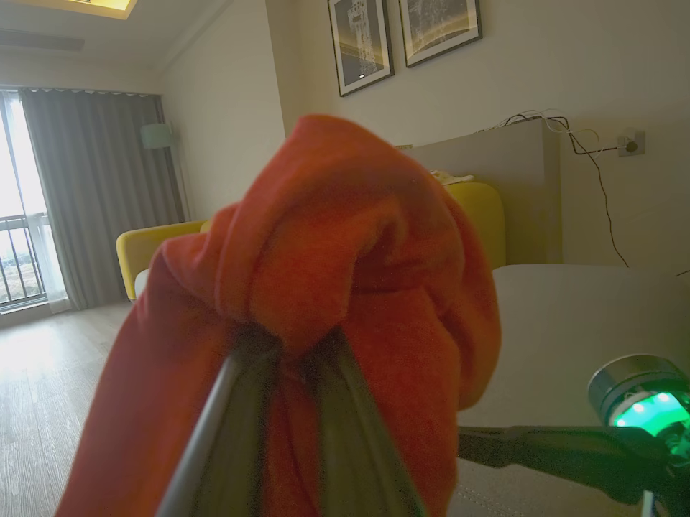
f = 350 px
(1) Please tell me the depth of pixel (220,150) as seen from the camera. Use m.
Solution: 3.006
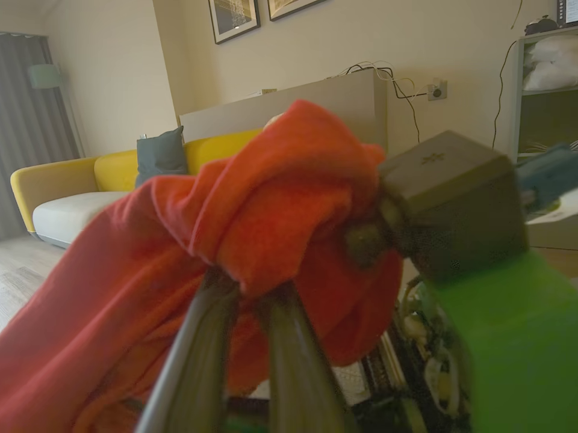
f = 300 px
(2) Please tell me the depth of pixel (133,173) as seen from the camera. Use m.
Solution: 2.164
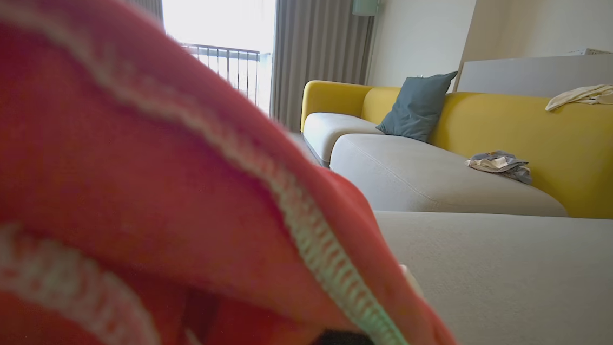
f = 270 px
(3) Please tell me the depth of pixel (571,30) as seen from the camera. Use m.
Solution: 1.453
